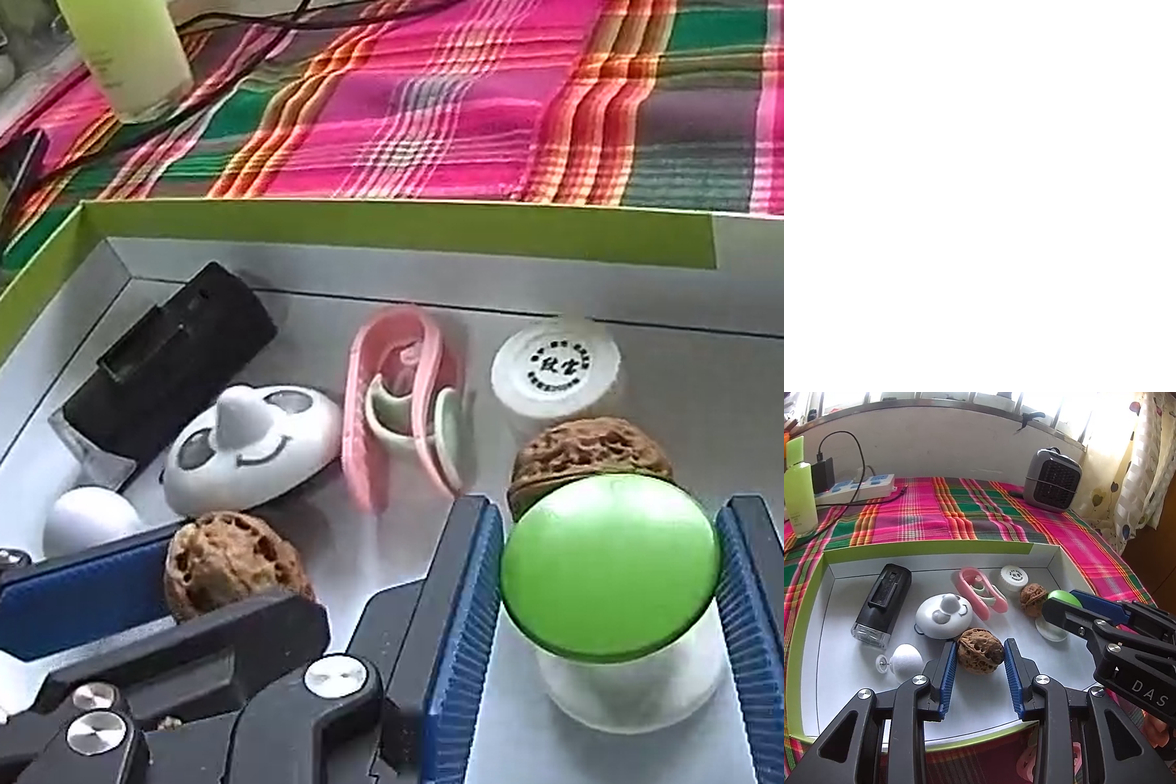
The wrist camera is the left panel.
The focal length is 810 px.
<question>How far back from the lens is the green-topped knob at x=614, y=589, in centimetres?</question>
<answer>11.0</answer>
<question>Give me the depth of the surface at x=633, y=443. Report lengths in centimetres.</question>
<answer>14.0</answer>
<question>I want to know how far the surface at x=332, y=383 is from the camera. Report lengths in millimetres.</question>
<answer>206</answer>
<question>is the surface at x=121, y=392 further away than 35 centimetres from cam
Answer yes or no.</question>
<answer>No.</answer>
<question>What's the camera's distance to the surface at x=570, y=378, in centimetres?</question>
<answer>15.4</answer>
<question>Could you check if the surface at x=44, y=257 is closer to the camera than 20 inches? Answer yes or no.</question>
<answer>Yes.</answer>
